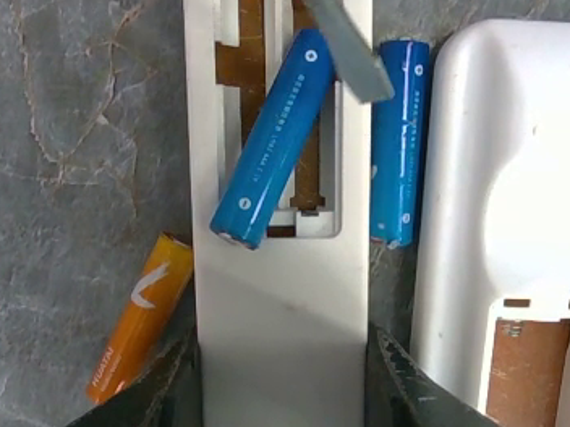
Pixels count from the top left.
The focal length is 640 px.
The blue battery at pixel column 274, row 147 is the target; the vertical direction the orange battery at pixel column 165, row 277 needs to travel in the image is up.
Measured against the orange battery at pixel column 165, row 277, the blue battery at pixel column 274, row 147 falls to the right in the image.
